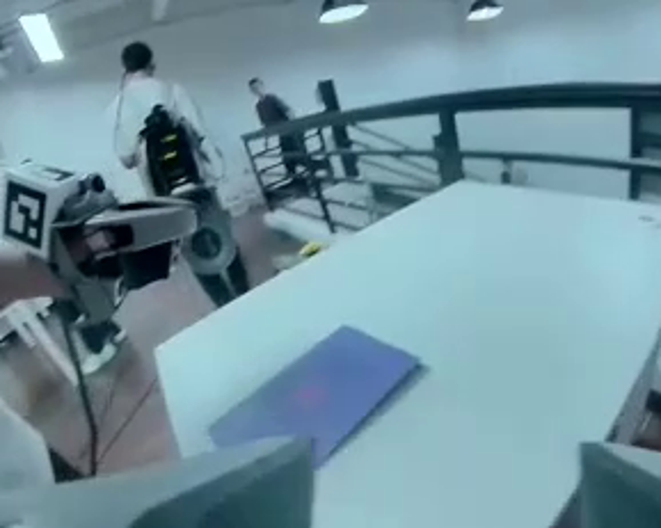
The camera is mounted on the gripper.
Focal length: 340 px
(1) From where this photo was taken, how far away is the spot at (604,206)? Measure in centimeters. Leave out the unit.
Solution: 51.1
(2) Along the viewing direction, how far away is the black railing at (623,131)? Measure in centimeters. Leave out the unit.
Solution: 409.4
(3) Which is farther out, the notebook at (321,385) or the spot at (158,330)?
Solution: spot at (158,330)
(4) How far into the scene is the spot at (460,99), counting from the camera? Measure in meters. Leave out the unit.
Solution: 1.089
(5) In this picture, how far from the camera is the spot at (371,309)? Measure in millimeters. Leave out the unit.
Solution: 484
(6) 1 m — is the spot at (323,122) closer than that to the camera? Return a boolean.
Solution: false
